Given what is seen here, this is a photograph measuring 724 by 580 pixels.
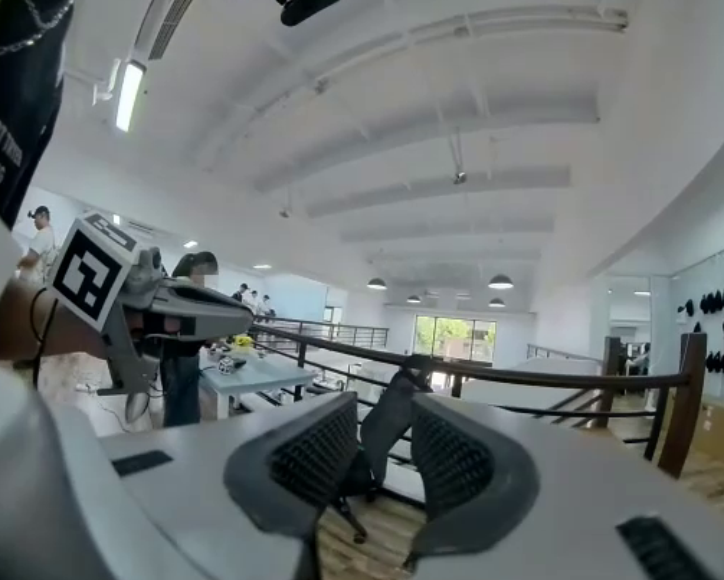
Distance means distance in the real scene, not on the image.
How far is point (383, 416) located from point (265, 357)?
3.993 feet

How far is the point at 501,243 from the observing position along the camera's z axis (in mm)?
4787

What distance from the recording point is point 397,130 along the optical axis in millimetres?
2420

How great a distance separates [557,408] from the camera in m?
1.665

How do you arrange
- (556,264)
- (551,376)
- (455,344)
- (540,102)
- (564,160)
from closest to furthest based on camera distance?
(551,376) < (540,102) < (564,160) < (556,264) < (455,344)

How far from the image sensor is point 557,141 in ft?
5.969

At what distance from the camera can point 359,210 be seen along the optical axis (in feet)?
15.571

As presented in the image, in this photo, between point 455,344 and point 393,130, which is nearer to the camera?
point 393,130

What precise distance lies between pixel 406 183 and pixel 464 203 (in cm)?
123.6

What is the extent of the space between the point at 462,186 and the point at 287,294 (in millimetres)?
5041

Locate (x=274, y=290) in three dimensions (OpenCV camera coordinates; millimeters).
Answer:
(-2453, 10, 5935)

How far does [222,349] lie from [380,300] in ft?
16.937

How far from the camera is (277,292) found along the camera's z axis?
233.94 inches

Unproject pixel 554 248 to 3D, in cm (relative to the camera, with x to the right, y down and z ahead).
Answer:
(398.0, -84.8, 347.6)

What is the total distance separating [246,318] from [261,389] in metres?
1.341

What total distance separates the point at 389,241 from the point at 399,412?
16.104ft

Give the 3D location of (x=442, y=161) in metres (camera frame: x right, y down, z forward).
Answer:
(1.207, -1.970, 2.885)

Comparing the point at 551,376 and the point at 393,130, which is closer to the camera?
the point at 551,376

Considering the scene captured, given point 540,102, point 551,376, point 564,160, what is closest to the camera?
point 551,376

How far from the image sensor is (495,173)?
2837mm

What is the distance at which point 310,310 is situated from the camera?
601.7cm

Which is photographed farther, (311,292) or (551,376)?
(311,292)

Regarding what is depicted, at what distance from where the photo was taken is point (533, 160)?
2302mm
